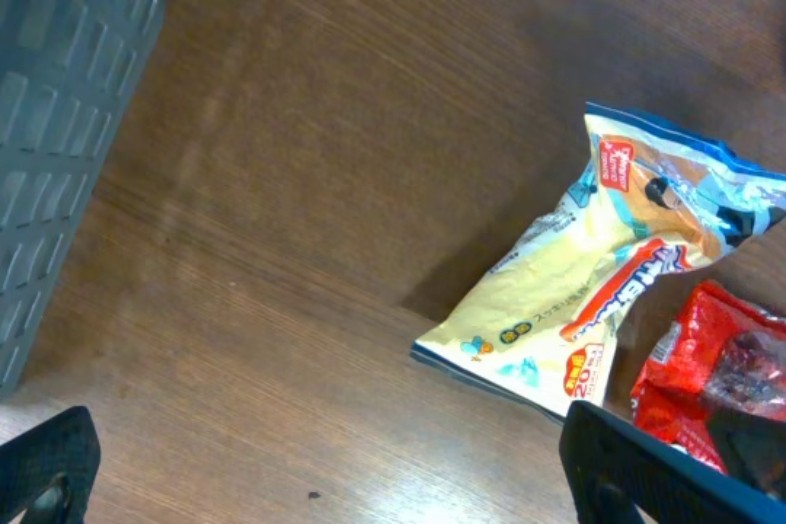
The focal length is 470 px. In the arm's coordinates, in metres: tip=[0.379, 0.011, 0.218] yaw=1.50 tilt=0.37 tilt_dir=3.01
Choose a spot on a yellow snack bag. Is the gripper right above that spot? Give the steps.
Yellow snack bag: pixel (667, 203)
Where the gripper would land: (322, 283)
Gap right in the image ≈ 0.172 m
Gap up in the image ≈ 0.052 m
Image right, in the arm's axes = (cos(yaw), sin(yaw)) = (cos(1.50), sin(1.50)) = (0.071, 0.997)
Image up, in the arm's axes = (-sin(yaw), cos(yaw)) = (-0.997, 0.071)
Move = gap right * image right + gap up * image up = 0.172 * (0.071, 0.997) + 0.052 * (-0.997, 0.071) = (-0.040, 0.175) m
New position = tip + move = (0.379, 0.011) + (-0.040, 0.175) = (0.339, 0.186) m
Distance to move = sqrt((-0.040)^2 + 0.175^2) = 0.180 m
Lined up (within 0.02 m)? 0.180 >= 0.02, so no
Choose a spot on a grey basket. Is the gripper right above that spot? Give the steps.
Grey basket: pixel (3, 74)
Where the gripper would land: (322, 283)
Gap right in the image ≈ -0.109 m
Gap up in the image ≈ 0.091 m
Image right, in the arm's axes = (cos(yaw), sin(yaw)) = (cos(1.50), sin(1.50)) = (0.071, 0.997)
Image up, in the arm's axes = (-sin(yaw), cos(yaw)) = (-0.997, 0.071)
Move = gap right * image right + gap up * image up = -0.109 * (0.071, 0.997) + 0.091 * (-0.997, 0.071) = (-0.098, -0.102) m
New position = tip + move = (0.379, 0.011) + (-0.098, -0.102) = (0.281, -0.091) m
Distance to move = sqrt((-0.098)^2 + (-0.102)^2) = 0.141 m
Lined up (within 0.02 m)? 0.141 >= 0.02, so no
